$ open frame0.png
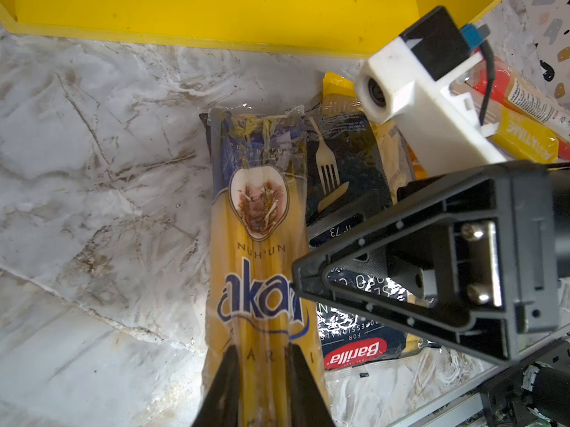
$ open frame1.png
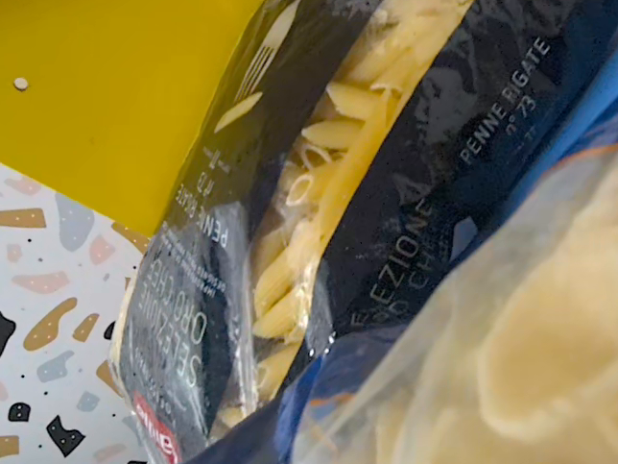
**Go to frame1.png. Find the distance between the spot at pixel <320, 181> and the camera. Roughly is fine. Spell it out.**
Two hundred one millimetres.

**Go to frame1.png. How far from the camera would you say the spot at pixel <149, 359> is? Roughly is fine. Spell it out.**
Two hundred eighty-seven millimetres.

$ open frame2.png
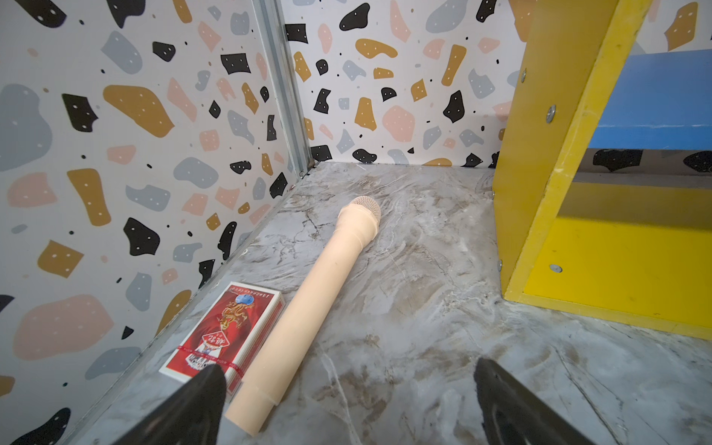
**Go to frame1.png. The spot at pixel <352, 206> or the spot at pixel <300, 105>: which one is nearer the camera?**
The spot at pixel <352, 206>.

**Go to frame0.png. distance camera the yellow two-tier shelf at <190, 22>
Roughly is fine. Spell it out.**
Two hundred sixty-one millimetres.

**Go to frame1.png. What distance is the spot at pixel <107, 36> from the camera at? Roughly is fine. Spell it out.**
Three hundred forty-eight millimetres.

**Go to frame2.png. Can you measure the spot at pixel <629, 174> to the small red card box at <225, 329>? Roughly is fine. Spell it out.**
Five hundred sixty-four millimetres.

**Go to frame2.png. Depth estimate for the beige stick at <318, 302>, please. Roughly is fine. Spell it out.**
Two hundred fifteen millimetres.

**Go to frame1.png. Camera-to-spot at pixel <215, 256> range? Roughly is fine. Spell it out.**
Two hundred forty-two millimetres.

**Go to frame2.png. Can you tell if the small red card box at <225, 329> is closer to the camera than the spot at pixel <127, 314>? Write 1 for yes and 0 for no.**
1

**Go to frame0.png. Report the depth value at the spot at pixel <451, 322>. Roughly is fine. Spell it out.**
Ninety-four millimetres.

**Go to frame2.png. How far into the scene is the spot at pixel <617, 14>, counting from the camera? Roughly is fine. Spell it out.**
One hundred nineteen millimetres.

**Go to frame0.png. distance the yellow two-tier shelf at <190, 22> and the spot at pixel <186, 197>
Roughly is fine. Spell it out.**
One hundred seventy-seven millimetres.

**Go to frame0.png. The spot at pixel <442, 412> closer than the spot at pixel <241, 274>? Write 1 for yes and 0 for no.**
0

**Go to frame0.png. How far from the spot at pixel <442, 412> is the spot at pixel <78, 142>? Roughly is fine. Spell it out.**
Five hundred seventeen millimetres.

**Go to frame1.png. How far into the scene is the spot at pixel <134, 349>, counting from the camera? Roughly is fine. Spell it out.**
Three hundred seven millimetres.

